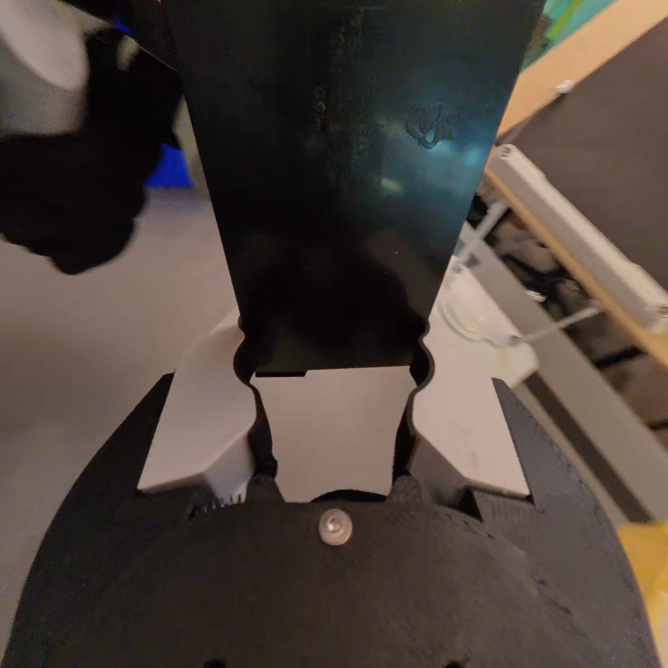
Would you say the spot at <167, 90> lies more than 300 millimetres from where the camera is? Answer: no
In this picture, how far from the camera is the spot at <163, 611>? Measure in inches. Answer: The depth is 1.6 inches.
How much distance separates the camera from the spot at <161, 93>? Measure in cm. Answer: The camera is 11.8 centimetres from the spot at <161, 93>.
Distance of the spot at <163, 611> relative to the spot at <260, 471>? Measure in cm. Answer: Estimated: 19.3 centimetres.
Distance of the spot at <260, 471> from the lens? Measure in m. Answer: The camera is 0.218 metres from the spot at <260, 471>.
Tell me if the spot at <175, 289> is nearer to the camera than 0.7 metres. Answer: yes
